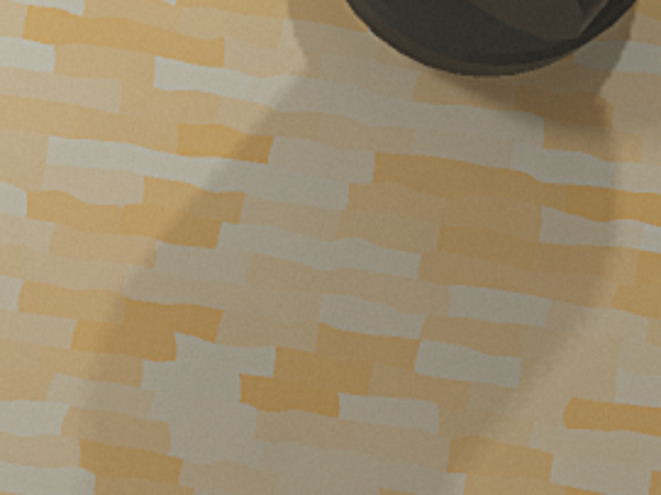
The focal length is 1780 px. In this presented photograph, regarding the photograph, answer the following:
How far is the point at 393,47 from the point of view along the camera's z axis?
0.737 meters

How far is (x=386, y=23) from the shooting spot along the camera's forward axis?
712mm

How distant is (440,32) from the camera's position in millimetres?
710

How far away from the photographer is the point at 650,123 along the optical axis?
2.473ft

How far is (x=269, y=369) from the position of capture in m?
0.727
